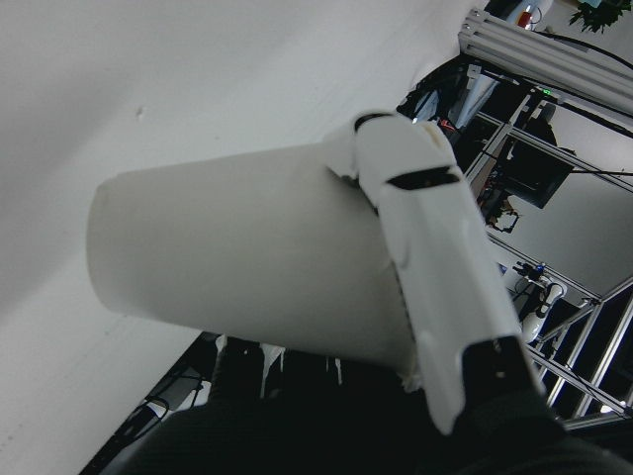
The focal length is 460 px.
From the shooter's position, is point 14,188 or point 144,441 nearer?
point 144,441

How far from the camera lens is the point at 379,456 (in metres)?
0.116

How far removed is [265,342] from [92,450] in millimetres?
377

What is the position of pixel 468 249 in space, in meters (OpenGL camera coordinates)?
(0.034, -0.002, -0.105)

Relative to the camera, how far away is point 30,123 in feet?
0.719

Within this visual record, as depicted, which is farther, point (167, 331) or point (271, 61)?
point (167, 331)

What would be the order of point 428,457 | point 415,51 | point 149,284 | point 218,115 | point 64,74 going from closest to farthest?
point 428,457 < point 149,284 < point 64,74 < point 218,115 < point 415,51

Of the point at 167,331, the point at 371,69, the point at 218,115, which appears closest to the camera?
the point at 218,115

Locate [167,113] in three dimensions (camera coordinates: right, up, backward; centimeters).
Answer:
(-9.5, 8.1, -29.0)

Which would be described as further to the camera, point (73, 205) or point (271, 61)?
point (271, 61)

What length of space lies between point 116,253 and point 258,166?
0.255 ft

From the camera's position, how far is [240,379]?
0.544 ft

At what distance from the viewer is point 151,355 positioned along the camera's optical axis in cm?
43.4

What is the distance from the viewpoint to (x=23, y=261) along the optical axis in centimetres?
25.9

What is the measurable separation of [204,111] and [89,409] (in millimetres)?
274

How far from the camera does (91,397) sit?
38.6 cm

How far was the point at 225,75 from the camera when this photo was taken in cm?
31.6

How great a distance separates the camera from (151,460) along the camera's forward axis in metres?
0.114

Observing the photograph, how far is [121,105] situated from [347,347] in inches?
7.81

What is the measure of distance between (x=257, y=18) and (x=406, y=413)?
280mm

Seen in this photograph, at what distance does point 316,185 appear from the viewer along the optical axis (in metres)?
0.141

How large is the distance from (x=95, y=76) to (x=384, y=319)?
198mm

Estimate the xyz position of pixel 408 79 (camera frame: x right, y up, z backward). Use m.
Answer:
(0.127, 0.225, -0.641)
